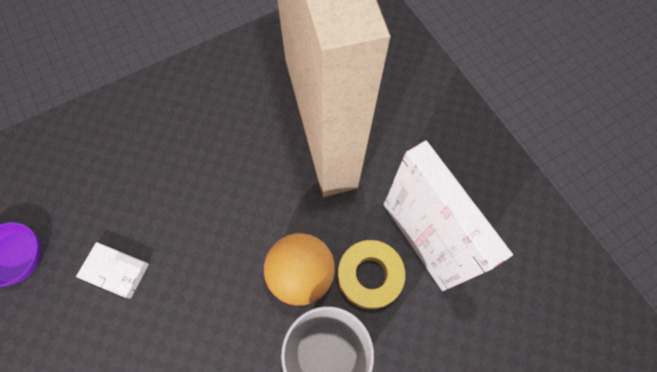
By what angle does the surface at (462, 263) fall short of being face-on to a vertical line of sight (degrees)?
90 degrees.
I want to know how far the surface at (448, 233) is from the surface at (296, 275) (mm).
134 millimetres.
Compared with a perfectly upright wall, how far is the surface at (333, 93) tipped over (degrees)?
0 degrees.
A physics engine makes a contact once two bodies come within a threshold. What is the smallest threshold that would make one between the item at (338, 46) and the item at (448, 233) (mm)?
34 millimetres.
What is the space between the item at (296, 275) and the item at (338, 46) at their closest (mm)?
53 millimetres.
